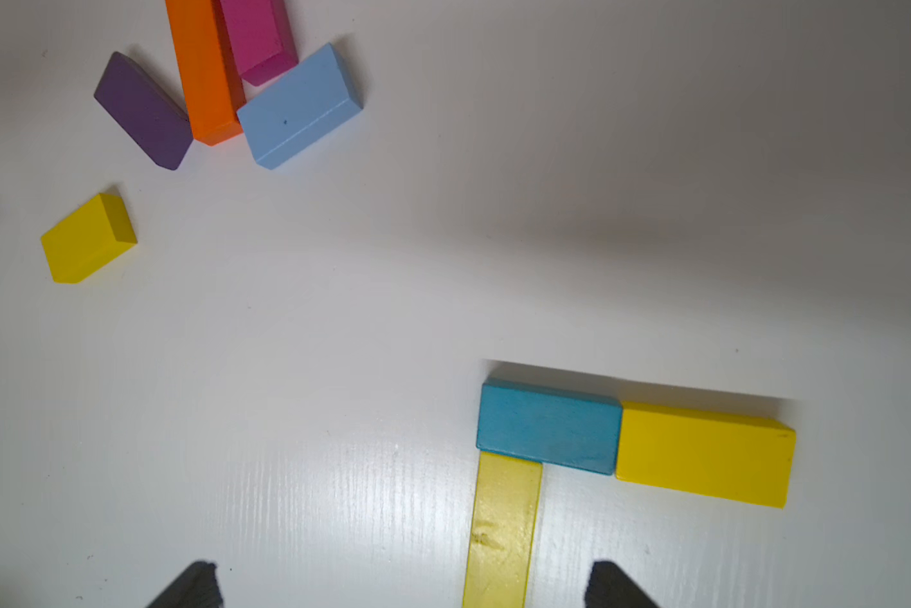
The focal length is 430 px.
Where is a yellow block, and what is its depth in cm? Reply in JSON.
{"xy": [508, 477], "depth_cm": 20.0}
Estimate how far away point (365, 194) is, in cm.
22.2
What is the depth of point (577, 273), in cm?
19.6
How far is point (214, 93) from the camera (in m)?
0.233
